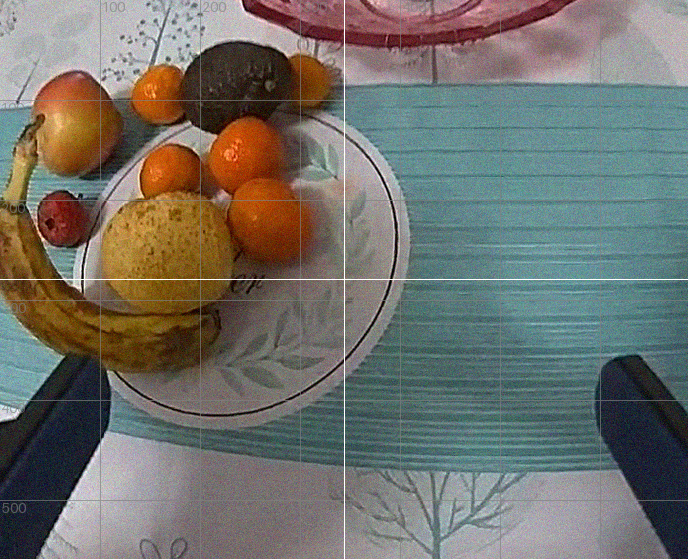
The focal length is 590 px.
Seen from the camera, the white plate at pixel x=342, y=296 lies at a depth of 30.8 cm.
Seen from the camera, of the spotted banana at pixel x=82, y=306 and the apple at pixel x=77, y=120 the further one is the apple.
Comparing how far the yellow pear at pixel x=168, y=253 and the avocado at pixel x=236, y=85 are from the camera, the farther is the avocado.
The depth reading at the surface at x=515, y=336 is 28.3 cm.
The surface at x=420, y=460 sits 26.9 cm from the camera.
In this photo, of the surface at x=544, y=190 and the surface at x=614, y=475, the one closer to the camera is the surface at x=614, y=475.
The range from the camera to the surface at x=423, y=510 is 26.0 cm.
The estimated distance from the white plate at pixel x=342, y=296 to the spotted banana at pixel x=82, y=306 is 13.5 cm.
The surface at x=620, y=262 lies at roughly 28.6 cm from the camera.
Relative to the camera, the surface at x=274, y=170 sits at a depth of 31.8 cm.
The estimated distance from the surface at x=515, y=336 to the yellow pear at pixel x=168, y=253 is 17.1 cm.
